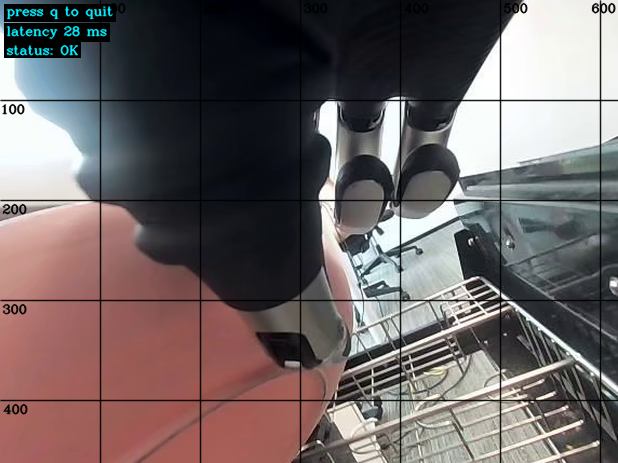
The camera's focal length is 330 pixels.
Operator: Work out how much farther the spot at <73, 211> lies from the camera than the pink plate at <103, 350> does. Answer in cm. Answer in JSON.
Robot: {"answer_cm": 2.0}
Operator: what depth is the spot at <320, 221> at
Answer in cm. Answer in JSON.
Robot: {"answer_cm": 7.3}
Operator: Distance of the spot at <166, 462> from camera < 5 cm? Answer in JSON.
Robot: {"answer": false}
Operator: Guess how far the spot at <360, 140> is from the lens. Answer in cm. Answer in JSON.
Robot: {"answer_cm": 13.3}
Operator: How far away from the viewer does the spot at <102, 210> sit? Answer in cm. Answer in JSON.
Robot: {"answer_cm": 8.7}
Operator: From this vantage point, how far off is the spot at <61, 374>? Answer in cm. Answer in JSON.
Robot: {"answer_cm": 7.8}
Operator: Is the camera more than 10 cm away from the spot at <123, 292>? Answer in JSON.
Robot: {"answer": false}
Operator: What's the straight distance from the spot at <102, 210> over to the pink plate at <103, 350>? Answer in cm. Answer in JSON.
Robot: {"answer_cm": 3.6}
